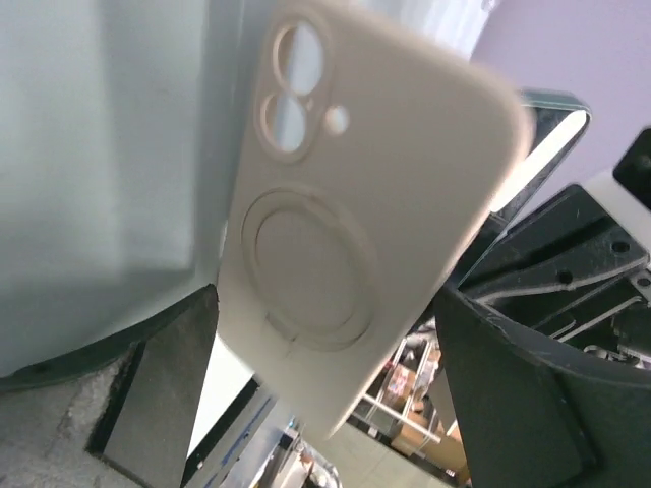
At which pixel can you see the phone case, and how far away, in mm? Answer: (356, 203), 112mm
